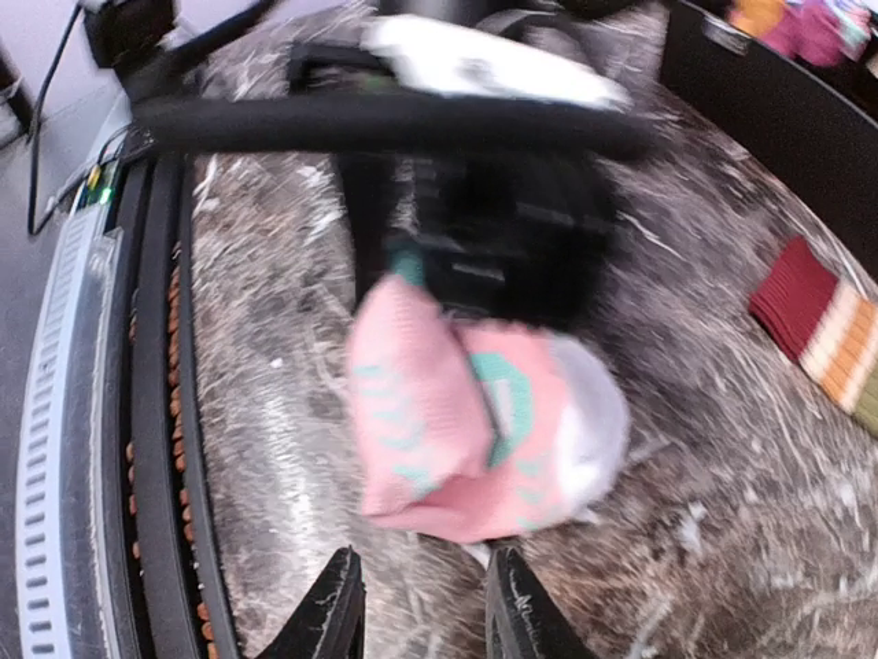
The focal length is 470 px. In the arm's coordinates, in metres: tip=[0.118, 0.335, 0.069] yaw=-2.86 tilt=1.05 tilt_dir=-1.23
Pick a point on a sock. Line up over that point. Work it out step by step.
Sock: at (812, 312)
Where the gripper would land: (447, 585)
Gap right in the image ≈ 0.183 m
Gap up in the image ≈ 0.096 m
Image right, in the arm's axes = (cos(yaw), sin(yaw)) = (cos(-2.86), sin(-2.86)) = (-0.961, -0.278)
Image up, in the arm's axes = (-sin(yaw), cos(yaw)) = (0.278, -0.961)
Move = gap right × image right + gap up × image up = 0.183 × (-0.961, -0.278) + 0.096 × (0.278, -0.961) = (-0.149, -0.143) m
Goal = tip + move = (0.118, 0.335) + (-0.149, -0.143) = (-0.031, 0.192) m
Length of the move = √((-0.149)² + (-0.143)²) = 0.207 m
Lined up to begin with (within 0.02 m)? 0.207 ≥ 0.02, so no
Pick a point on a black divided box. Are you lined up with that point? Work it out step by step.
Black divided box: at (815, 140)
Where the gripper would land: (447, 585)
Gap right in the image ≈ 0.229 m
Gap up in the image ≈ 0.192 m
Image right, in the arm's axes = (cos(yaw), sin(yaw)) = (cos(-2.86), sin(-2.86)) = (-0.961, -0.278)
Image up, in the arm's axes = (-sin(yaw), cos(yaw)) = (0.278, -0.961)
Move = gap right × image right + gap up × image up = 0.229 × (-0.961, -0.278) + 0.192 × (0.278, -0.961) = (-0.167, -0.248) m
Goal = tip + move = (0.118, 0.335) + (-0.167, -0.248) = (-0.049, 0.087) m
Length of the move = √((-0.167)² + (-0.248)²) = 0.299 m
Lined up (within 0.02 m)? 0.299 ≥ 0.02, so no
